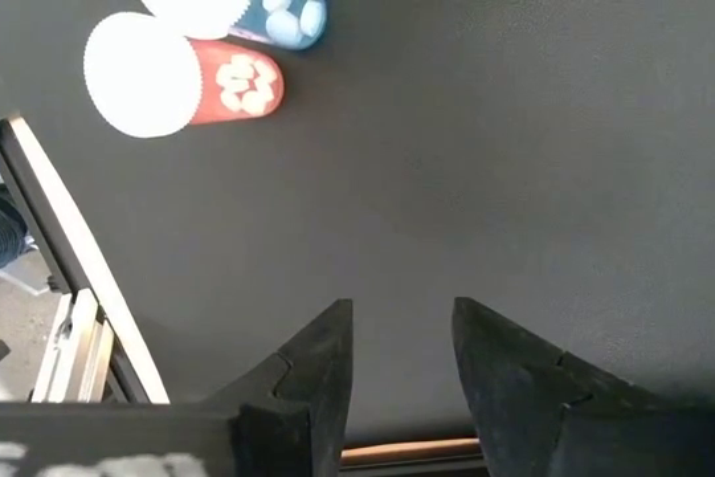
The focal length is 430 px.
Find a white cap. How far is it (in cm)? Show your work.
Position in the image: (142, 64)
Edge pixels: (85, 74), (200, 74)
Size in pixels = 200 - 85 = 115 px
True size ≈ 2.7 cm
Depth = focal length × true size / size in pixels = 430 × 2.7 / 115 = 10.1 cm
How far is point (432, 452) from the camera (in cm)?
18.4
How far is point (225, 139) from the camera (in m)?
0.164
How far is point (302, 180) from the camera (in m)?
0.162
